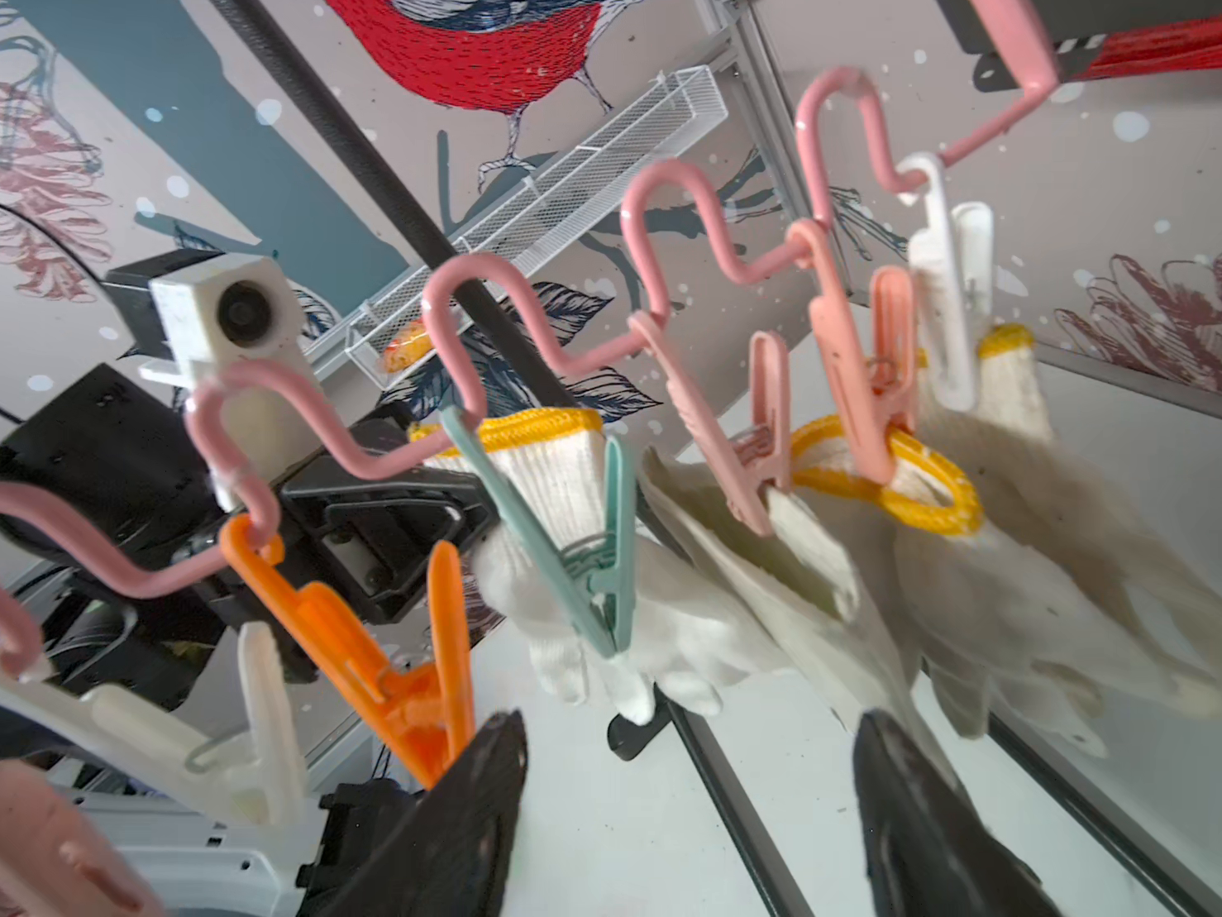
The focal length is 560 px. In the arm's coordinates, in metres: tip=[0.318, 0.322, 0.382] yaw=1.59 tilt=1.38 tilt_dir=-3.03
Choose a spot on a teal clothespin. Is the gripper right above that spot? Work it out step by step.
Teal clothespin: at (589, 574)
Spot straight below the gripper: below the picture
Offset right in the picture: about -0.052 m
Offset up in the picture: about 0.069 m
Picture right, in the arm's axes = (cos(yaw), sin(yaw)) = (cos(1.59), sin(1.59)) = (-0.019, 1.000)
Picture up, in the arm's axes = (-sin(yaw), cos(yaw)) = (-1.000, -0.019)
Move = offset right * picture right + offset up * picture up = -0.052 * (-0.019, 1.000) + 0.069 * (-1.000, -0.019) = (-0.068, -0.053) m
New position = tip + move = (0.318, 0.322) + (-0.068, -0.053) = (0.250, 0.269) m
Distance to move = sqrt((-0.068)^2 + (-0.053)^2) = 0.086 m
Lined up (within 0.02 m)? 0.086 >= 0.02, so no
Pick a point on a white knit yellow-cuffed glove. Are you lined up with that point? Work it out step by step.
White knit yellow-cuffed glove: at (534, 456)
Spot straight below the gripper: below the picture
Offset right in the picture: about -0.052 m
Offset up in the picture: about 0.086 m
Picture right, in the arm's axes = (cos(yaw), sin(yaw)) = (cos(1.59), sin(1.59)) = (-0.019, 1.000)
Picture up, in the arm's axes = (-sin(yaw), cos(yaw)) = (-1.000, -0.019)
Move = offset right * picture right + offset up * picture up = -0.052 * (-0.019, 1.000) + 0.086 * (-1.000, -0.019) = (-0.085, -0.054) m
New position = tip + move = (0.318, 0.322) + (-0.085, -0.054) = (0.233, 0.268) m
Distance to move = sqrt((-0.085)^2 + (-0.054)^2) = 0.101 m
Lined up (within 0.02 m)? 0.101 >= 0.02, so no
